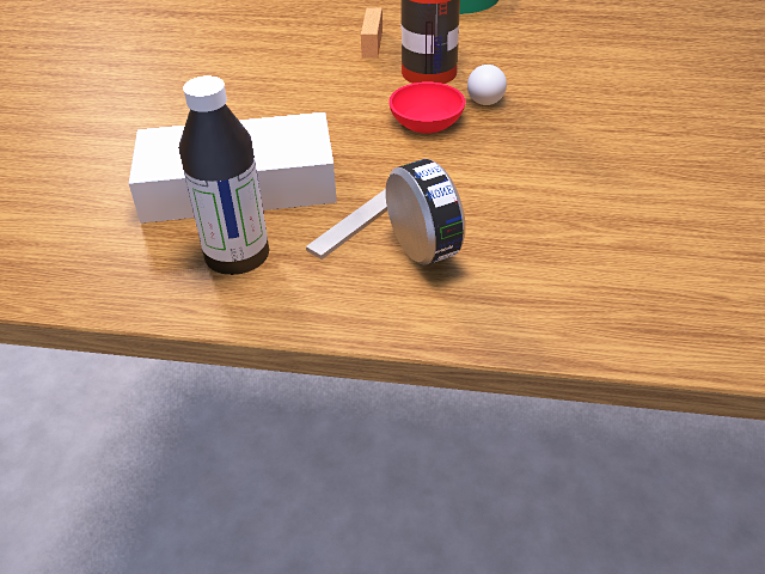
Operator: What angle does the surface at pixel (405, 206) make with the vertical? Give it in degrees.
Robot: about 0 degrees
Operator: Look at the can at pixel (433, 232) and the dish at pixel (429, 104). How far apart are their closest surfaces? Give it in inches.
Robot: about 5.2 inches
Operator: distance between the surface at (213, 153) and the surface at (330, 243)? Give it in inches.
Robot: about 5.6 inches
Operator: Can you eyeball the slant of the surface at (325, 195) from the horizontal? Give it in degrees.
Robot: about 90 degrees
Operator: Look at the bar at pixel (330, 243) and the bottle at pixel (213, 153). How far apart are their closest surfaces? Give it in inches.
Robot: about 1.3 inches
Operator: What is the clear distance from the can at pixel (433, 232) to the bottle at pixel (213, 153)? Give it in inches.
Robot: about 4.2 inches
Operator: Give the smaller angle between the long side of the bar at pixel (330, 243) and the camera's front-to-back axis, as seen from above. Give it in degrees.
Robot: about 42 degrees
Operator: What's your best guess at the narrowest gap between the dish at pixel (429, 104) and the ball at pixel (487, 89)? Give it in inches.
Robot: about 0.5 inches
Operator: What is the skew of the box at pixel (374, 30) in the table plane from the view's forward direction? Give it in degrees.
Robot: about 6 degrees
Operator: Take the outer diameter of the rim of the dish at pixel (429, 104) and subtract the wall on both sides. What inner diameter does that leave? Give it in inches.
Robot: about 2.9 inches
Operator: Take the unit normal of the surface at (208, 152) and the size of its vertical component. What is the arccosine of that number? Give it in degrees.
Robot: about 64 degrees
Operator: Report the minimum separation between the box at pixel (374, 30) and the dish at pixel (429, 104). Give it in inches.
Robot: about 4.4 inches
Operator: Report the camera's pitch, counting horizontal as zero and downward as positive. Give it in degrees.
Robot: about 43 degrees
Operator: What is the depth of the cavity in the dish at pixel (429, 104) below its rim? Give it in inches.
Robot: about 0.8 inches
